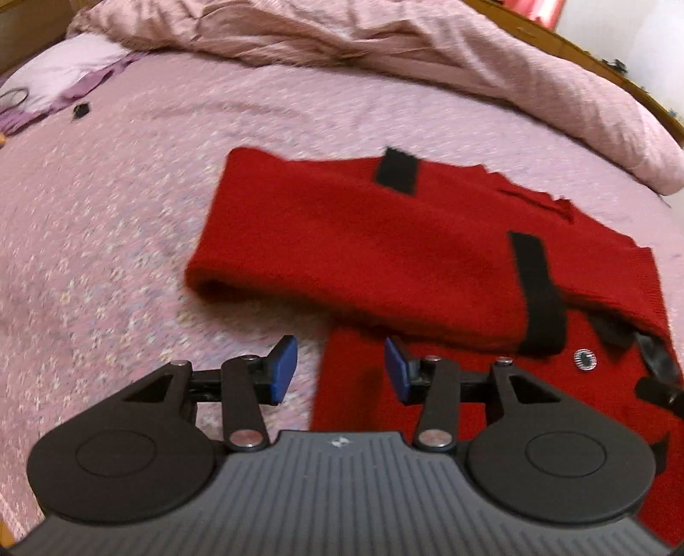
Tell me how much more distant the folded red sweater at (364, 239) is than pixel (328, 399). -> 0.051 metres
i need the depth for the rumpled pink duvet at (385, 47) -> 0.474 metres
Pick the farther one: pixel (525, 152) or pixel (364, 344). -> pixel (525, 152)
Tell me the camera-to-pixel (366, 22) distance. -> 0.459 metres
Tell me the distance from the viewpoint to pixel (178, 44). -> 0.512 metres
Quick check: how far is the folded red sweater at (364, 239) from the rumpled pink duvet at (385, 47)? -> 0.467 metres
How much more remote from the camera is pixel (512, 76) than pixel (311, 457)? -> 0.439 metres
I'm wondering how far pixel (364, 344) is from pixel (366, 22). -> 0.570 metres
